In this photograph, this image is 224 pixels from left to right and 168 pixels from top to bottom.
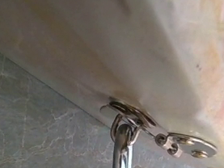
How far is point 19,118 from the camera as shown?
0.441 ft

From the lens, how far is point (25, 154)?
0.142 m

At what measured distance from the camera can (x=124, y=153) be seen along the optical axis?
0.085 metres

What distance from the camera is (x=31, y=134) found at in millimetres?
142

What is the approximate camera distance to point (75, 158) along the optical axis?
0.173m

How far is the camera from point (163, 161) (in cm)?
27.9

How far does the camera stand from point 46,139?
151 mm

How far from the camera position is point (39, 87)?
140 mm

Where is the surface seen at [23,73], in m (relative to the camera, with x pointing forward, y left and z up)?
(0.131, 0.036, 0.004)

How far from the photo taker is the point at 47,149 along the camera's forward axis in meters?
0.153
